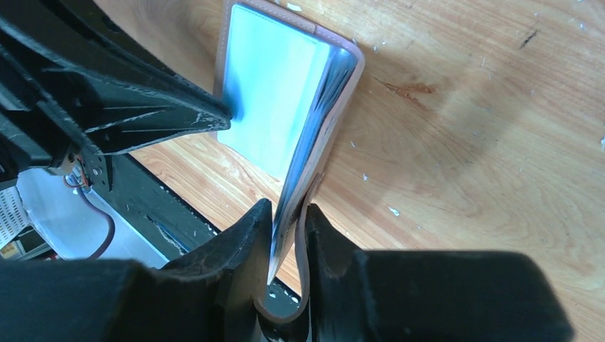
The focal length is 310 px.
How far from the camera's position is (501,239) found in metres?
0.152

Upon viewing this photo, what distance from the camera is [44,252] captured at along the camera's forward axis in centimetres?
313.7

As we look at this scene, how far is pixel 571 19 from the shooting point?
10.6 centimetres

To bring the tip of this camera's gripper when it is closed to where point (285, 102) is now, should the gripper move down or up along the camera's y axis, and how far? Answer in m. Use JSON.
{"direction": "up", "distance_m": 0.057}

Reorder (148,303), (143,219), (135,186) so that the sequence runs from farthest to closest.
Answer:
(143,219) > (135,186) > (148,303)

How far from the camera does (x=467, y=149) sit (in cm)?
14.3

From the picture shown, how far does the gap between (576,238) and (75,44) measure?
240 millimetres

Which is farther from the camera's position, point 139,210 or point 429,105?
point 139,210

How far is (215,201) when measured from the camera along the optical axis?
0.911 ft

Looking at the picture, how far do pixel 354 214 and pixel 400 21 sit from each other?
0.371ft

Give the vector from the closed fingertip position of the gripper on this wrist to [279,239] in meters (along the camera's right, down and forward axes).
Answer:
(-0.004, 0.016, -0.001)

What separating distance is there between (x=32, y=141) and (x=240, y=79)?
113mm

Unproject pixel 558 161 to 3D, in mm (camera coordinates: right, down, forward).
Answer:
(107, -3, 125)

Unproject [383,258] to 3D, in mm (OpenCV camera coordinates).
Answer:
(9, 10, 34)

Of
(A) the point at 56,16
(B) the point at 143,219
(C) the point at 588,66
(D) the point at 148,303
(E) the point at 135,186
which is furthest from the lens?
(B) the point at 143,219

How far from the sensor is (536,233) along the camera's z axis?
0.142m

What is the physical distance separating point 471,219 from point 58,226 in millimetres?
787

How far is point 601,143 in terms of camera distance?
0.116 m

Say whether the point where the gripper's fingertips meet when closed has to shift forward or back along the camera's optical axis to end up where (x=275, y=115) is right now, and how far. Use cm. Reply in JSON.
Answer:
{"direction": "forward", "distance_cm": 3.7}

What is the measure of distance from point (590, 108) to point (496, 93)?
0.031m

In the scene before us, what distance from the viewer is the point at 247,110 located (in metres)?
0.196

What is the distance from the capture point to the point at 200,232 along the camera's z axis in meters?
0.320

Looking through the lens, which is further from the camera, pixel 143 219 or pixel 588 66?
pixel 143 219

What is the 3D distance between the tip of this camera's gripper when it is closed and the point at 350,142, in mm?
55

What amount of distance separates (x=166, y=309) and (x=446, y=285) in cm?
3.3

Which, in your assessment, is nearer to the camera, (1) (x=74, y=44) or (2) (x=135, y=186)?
(1) (x=74, y=44)

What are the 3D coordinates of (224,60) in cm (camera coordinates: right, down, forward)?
(-4.7, -6.9, 19.3)
